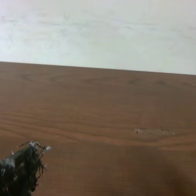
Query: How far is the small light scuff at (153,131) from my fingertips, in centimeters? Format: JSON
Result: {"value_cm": 27.5}
